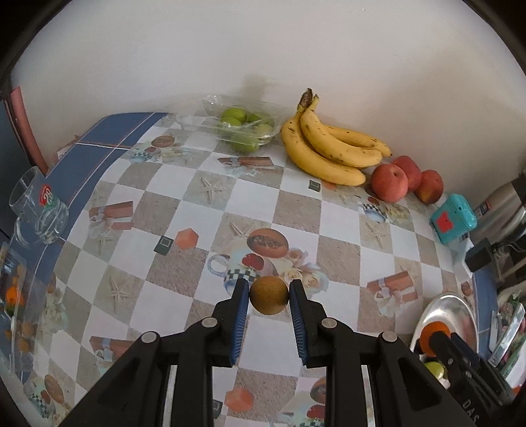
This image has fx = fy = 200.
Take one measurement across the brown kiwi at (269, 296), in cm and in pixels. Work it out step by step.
Real size ≈ 2.6 cm
Edge pixels: (269, 275), (269, 315)
Size in pixels = 315 - 275 = 40 px
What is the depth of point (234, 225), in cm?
26.5
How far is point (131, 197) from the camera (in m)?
0.261
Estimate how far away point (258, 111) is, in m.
0.370
